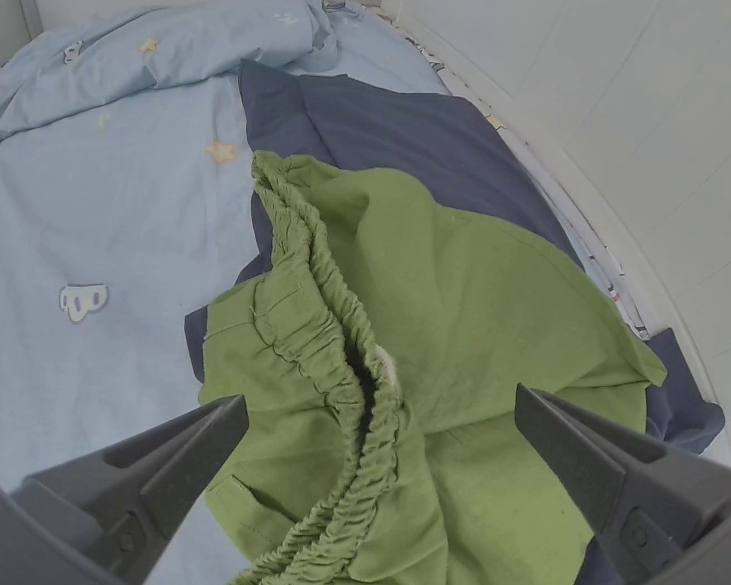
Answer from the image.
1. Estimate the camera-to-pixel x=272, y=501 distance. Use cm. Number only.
12.8
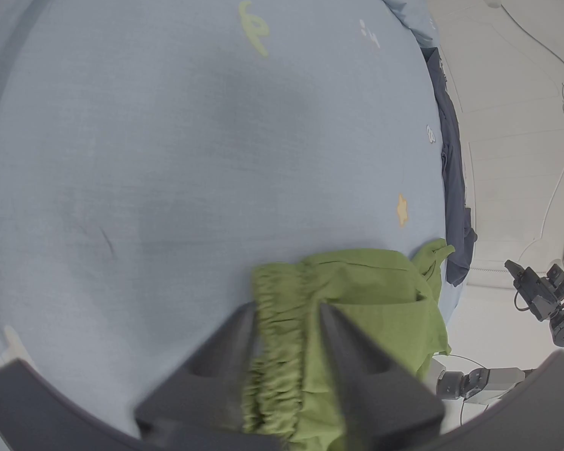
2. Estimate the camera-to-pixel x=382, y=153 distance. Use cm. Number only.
17.6
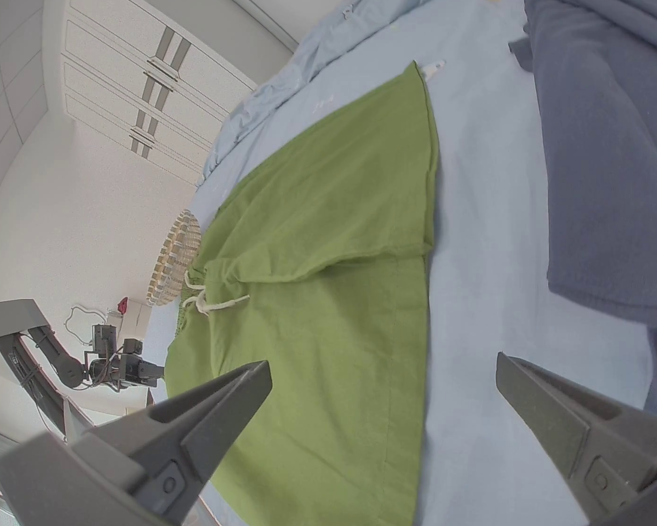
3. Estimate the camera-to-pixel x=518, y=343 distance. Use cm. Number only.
9.3
